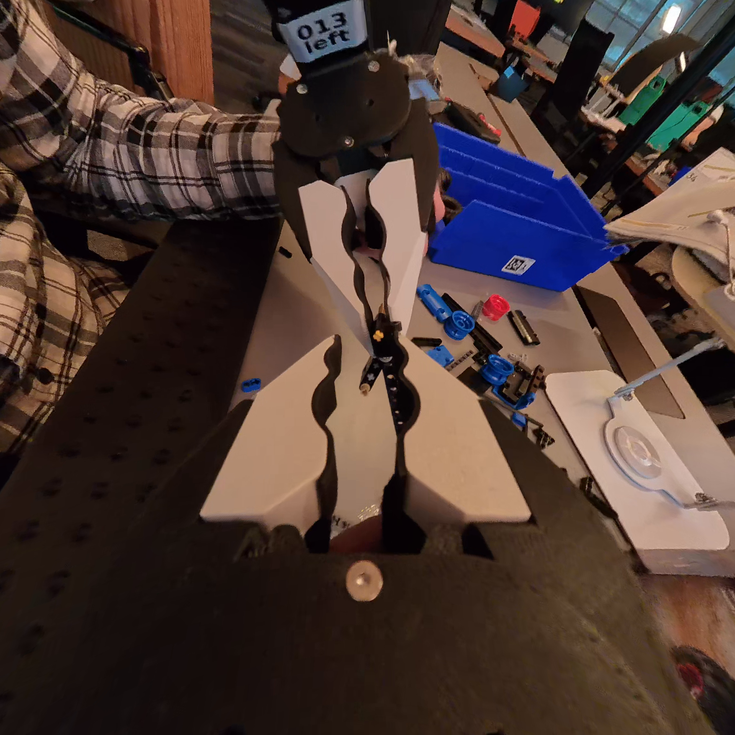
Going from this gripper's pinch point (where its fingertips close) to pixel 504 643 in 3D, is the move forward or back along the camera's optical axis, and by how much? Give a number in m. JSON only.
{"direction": "back", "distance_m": 0.109}

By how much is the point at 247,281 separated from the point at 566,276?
48.5 centimetres

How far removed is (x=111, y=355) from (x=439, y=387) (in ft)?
0.77

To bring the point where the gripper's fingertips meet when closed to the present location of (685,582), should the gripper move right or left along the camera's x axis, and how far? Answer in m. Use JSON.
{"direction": "right", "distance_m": 0.213}

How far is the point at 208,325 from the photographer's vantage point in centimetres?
25.6

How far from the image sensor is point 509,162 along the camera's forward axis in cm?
52.7

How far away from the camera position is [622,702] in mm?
38

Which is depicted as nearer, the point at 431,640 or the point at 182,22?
the point at 431,640

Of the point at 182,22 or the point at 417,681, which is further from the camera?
the point at 182,22

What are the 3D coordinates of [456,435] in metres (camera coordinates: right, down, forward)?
(0.023, 0.018, 0.081)

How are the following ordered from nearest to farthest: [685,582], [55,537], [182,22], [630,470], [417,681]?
[417,681] → [55,537] → [685,582] → [630,470] → [182,22]

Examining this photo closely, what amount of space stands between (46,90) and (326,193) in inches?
10.12

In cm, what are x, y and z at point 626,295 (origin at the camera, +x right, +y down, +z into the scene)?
(52.2, -14.6, 62.3)

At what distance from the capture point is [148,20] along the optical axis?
427 mm

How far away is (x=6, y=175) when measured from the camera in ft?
0.67

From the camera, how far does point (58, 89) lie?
0.24 meters

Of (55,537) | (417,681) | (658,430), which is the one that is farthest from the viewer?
(658,430)

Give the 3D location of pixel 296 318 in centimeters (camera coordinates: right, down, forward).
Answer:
(-7.3, -5.0, 31.5)

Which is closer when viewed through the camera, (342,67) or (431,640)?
(431,640)

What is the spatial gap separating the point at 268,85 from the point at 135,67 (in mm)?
2561

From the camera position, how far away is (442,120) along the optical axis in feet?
2.18

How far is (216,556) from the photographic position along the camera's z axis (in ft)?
0.18

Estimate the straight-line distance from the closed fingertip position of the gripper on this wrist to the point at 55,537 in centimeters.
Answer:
19.4

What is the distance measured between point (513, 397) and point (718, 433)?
15.34 inches

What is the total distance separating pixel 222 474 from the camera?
0.07 m

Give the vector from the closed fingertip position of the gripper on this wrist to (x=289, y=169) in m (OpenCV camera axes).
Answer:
(-0.044, -0.096, 0.020)
